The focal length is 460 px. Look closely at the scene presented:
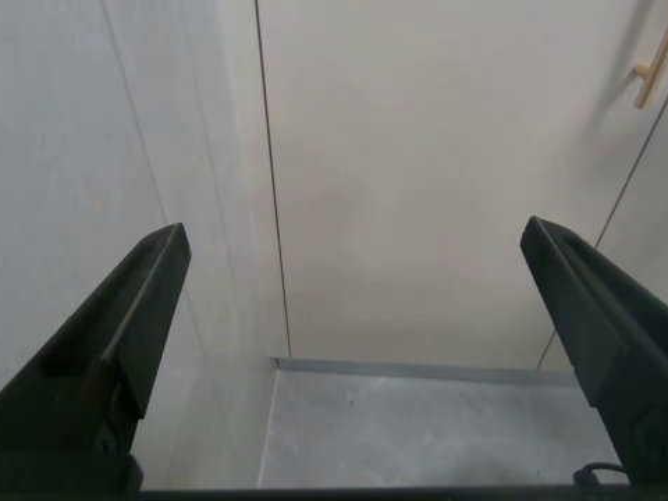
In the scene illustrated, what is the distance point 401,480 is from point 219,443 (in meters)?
0.38

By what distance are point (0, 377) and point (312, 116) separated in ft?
1.25

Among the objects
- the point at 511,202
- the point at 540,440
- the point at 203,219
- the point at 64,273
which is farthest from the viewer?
the point at 540,440

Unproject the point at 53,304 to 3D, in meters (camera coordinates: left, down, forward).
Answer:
(0.119, 0.023, 0.187)

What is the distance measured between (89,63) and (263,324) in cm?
50.8

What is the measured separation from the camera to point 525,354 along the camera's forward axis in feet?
2.37

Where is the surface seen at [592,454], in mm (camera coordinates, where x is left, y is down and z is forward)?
(-431, 341, 752)

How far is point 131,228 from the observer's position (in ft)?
0.83

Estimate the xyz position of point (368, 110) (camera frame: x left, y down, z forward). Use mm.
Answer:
(-35, -146, 472)

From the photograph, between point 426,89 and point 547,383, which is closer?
point 426,89

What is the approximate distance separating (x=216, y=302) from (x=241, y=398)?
0.576 feet

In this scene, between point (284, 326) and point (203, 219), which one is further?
point (284, 326)

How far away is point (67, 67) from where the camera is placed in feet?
0.62

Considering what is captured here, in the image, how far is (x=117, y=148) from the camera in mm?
233

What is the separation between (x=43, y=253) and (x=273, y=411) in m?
0.65

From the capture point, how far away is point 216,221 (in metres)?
0.42

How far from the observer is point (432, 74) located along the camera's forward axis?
447mm

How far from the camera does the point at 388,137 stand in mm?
491

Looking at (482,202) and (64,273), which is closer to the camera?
(64,273)

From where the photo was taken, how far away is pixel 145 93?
0.26 m

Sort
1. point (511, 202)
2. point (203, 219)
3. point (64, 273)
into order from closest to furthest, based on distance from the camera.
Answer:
point (64, 273)
point (203, 219)
point (511, 202)

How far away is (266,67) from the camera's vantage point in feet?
1.46

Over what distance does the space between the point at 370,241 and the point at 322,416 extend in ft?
1.17
